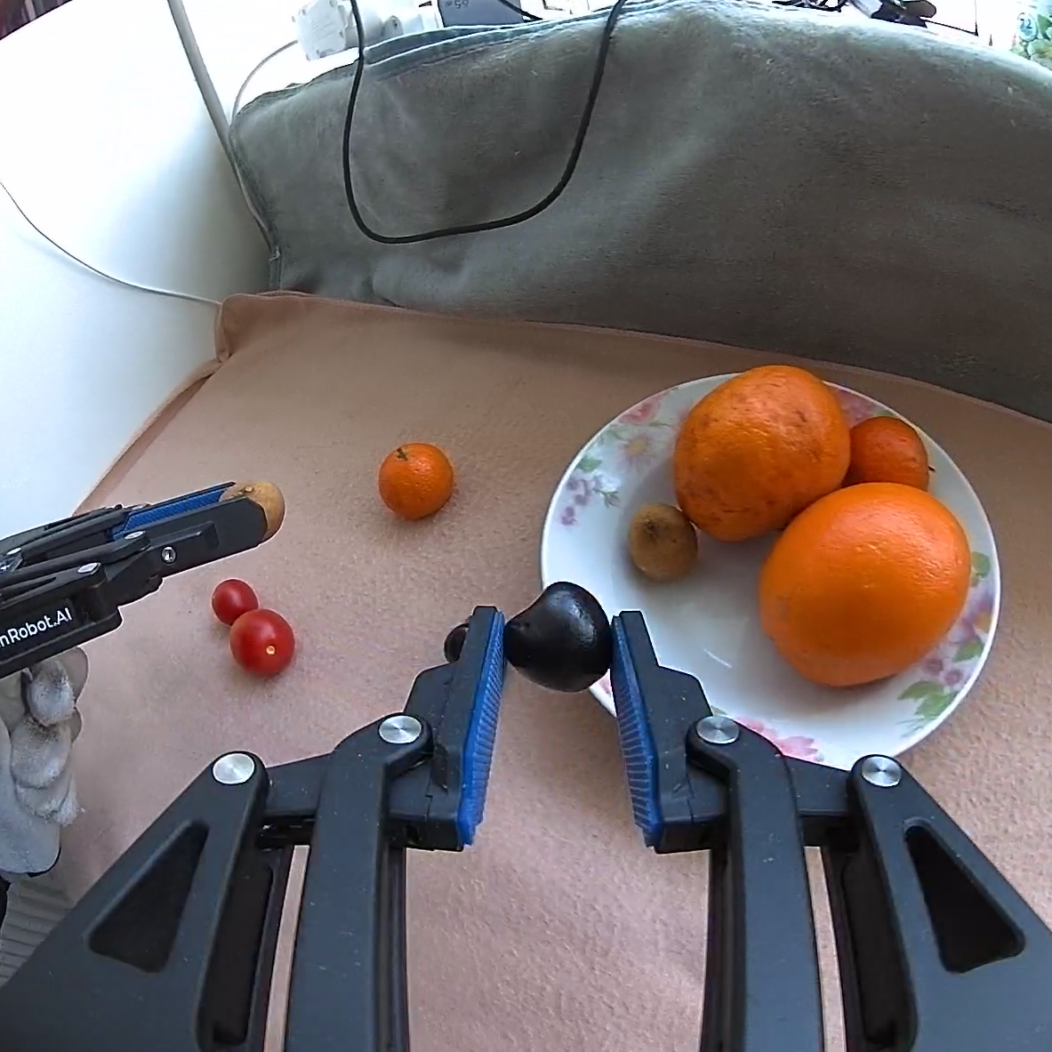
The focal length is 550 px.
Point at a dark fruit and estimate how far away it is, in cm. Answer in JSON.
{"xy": [558, 641], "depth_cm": 11.4}
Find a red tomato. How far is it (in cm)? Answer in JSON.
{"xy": [262, 641], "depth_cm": 21.0}
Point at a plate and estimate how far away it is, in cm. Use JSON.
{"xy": [702, 622], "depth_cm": 19.8}
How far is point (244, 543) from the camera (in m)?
0.17
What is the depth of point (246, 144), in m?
0.33
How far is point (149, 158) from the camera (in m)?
0.29
